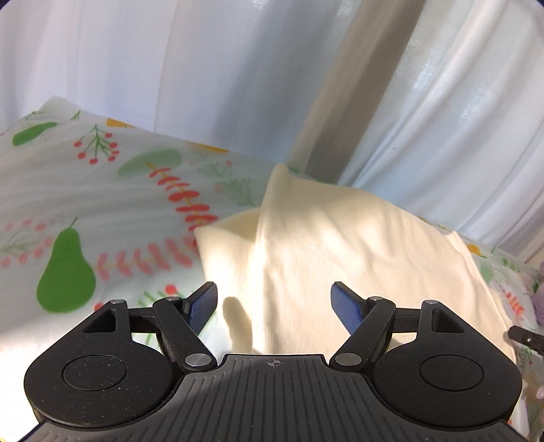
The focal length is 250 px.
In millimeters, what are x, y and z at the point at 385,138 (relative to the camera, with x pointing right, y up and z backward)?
(181, 138, -362)

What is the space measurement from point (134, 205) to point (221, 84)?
0.202 meters

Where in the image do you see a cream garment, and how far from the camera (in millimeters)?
(340, 244), 268 millimeters

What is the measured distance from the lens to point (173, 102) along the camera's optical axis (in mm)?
320

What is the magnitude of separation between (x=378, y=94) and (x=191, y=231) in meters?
0.315

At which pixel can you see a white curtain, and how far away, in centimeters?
[170,68], 28.2 centimeters

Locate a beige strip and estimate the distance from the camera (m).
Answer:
(357, 85), 0.308 m

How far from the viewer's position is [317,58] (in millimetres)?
277

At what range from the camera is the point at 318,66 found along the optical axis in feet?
0.936

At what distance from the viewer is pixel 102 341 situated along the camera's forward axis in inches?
2.31

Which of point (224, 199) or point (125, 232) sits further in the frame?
point (224, 199)

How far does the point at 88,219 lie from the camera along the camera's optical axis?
197 mm

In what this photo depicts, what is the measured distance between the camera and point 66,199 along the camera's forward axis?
0.200m

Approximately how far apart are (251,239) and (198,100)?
231 millimetres

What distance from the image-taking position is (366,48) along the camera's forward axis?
26.1cm

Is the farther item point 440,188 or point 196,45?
point 440,188

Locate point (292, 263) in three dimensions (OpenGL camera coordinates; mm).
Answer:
(17, -33, -216)

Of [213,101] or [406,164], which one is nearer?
[213,101]

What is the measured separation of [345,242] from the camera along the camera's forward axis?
276mm

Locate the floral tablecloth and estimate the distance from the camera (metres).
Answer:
[102,190], 0.224 metres

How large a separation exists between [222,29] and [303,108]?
160 millimetres
